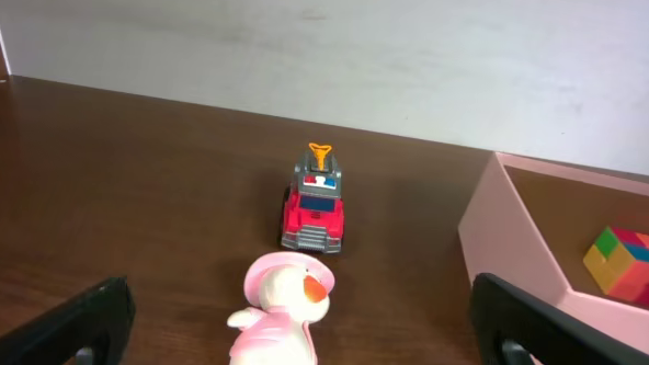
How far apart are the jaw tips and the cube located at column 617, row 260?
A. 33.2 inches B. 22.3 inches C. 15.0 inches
C

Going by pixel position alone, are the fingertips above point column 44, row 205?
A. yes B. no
B

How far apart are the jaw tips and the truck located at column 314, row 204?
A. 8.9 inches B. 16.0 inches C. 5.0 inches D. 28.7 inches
A

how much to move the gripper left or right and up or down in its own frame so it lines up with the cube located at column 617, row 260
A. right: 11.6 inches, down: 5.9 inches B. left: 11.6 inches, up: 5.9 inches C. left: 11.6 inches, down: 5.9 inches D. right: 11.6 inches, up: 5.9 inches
A

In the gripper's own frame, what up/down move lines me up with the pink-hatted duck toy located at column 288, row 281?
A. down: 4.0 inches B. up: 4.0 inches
A

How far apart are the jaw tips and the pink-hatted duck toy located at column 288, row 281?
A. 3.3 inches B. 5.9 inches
B

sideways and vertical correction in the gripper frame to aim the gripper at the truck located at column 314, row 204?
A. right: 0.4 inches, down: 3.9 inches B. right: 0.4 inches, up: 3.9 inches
A

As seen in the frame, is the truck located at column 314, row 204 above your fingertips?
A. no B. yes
B

